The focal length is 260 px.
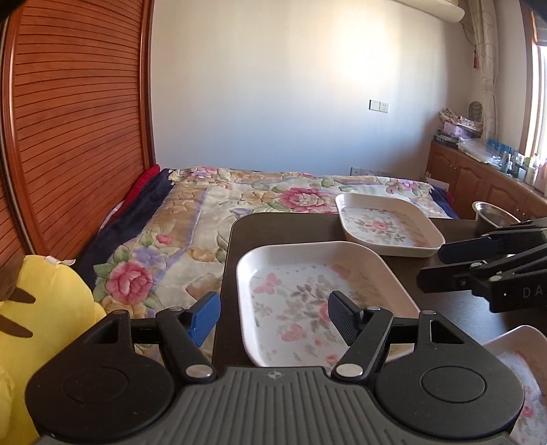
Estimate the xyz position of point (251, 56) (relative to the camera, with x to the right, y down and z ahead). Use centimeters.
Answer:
(-18.2, -135.0, 153.9)

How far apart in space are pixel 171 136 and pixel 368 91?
5.348ft

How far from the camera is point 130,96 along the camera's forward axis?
0.745 m

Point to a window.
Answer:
(540,102)

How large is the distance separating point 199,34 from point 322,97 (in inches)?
43.01

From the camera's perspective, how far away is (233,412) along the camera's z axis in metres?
0.046

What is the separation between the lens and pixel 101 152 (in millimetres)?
633

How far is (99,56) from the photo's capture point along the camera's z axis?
1.571ft

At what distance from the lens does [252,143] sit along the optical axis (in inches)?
75.02

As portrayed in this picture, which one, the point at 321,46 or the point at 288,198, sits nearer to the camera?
the point at 288,198

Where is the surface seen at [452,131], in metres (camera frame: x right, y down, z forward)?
(1.470, -0.897, 1.614)

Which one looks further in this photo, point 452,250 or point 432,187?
point 432,187

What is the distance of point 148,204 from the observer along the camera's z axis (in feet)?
2.742

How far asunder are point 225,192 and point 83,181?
1.951ft

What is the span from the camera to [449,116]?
5.298ft

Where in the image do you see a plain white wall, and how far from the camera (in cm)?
[291,85], 167.4 cm

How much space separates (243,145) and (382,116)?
3.848ft

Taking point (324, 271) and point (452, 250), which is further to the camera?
point (324, 271)

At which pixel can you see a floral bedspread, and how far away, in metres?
(219,212), 0.874 metres

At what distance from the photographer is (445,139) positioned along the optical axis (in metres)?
1.687
